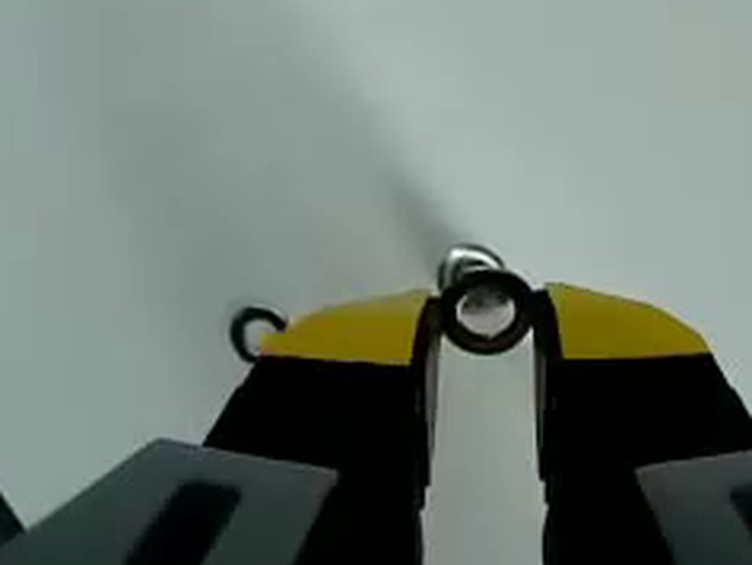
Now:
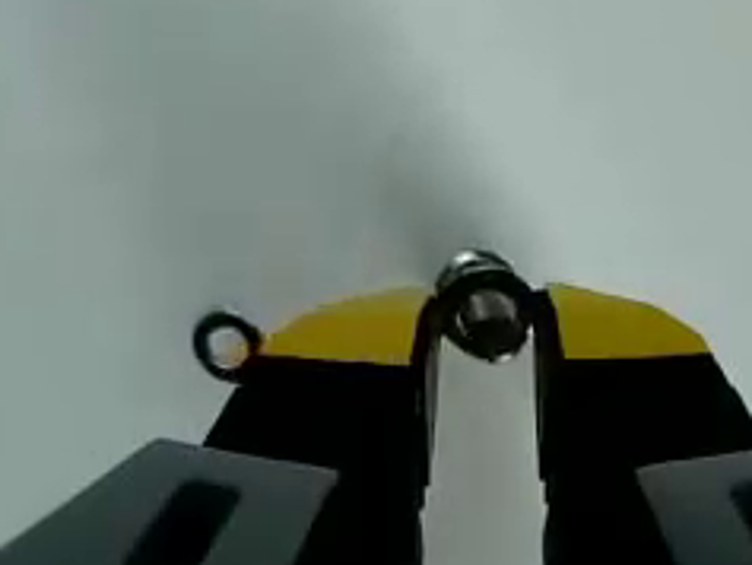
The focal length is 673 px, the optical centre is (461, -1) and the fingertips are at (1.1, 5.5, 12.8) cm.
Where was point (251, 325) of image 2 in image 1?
[281, 317]
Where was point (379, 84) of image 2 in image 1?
[380, 120]
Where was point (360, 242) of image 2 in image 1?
[370, 246]
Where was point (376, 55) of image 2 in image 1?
[378, 93]
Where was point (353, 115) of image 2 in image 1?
[362, 143]
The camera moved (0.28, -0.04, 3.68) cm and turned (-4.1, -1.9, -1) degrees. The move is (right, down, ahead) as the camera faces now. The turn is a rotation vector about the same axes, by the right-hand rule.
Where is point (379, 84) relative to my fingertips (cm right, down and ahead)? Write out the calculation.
In image 1: (380, 120)
Lens distortion: small
With the camera's turn undone = (380, 120) rotated by (4.1, 1.9, 1) degrees = (402, 69)
Shift in x = 402 - 379 = 23 px
Pixels from centre = 402 - 461 = -59 px
Depth = (focal length × move right - pixels from centre × move ahead) / shift = (673 × 0.28 - (-59) × 3.68) / 23 = (188.44 - (-217.12)) / 23 = 405.56 / 23 = 17.6 cm
Right of the camera = (x - centre x) × depth / focal length = (379 - 461) × 17.6 / 673 = -2.1 cm
Down from the camera = (y - centre y) × depth / focal length = (84 - (-1)) × 17.6 / 673 = 2.2 cm
Offset = (right, down, depth) - fingertips = (-2.1, 2.2, 17.6) - (1.1, 5.5, 12.8) = (-3.2, -3.3, 4.8) cm
Between the fingers? no
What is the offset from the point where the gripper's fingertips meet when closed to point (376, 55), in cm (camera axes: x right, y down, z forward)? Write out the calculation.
In image 1: (378, 93)
Lens distortion: small
With the camera's turn undone = (378, 93) rotated by (4.1, 1.9, 1) degrees = (400, 43)
Shift in x = 400 - 376 = 24 px
Pixels from centre = 400 - 461 = -61 px
Depth = (focal length × move right - pixels from centre × move ahead) / shift = (673 × 0.28 - (-61) × 3.68) / 24 = (188.44 - (-224.48)) / 24 = 412.92 / 24 = 17.2 cm
Right of the camera = (x - centre x) × depth / focal length = (376 - 461) × 17.2 / 673 = -2.2 cm
Down from the camera = (y - centre y) × depth / focal length = (55 - (-1)) × 17.2 / 673 = 1.4 cm
Offset = (right, down, depth) - fingertips = (-2.2, 1.4, 17.2) - (1.1, 5.5, 12.8) = (-3.3, -4.1, 4.4) cm
Between the fingers? no
